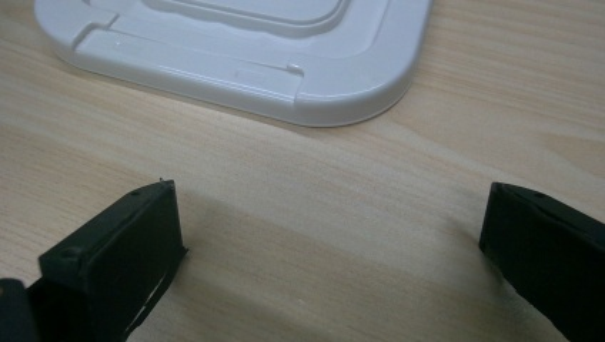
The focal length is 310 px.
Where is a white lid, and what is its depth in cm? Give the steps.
Pixel: (306, 61)
Endpoints: (72, 63), (414, 63)
Span in pixels = 414 - 72 = 342 px
Physical span ~ 13.9 cm
Distance = focal length * physical span / span in pixels = 310 * 13.9 / 342 = 12.6 cm
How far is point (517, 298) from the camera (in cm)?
8.9
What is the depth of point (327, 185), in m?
0.106
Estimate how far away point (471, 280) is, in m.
0.092
